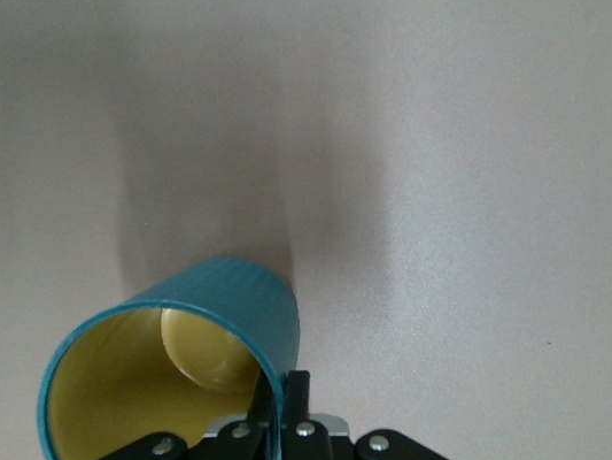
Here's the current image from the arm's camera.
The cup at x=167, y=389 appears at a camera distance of 197 millimetres.
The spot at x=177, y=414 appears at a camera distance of 188 millimetres.
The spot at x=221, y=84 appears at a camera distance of 214 millimetres.
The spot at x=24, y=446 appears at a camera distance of 247 millimetres.
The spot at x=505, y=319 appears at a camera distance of 218 millimetres.
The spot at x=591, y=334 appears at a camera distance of 216 millimetres.
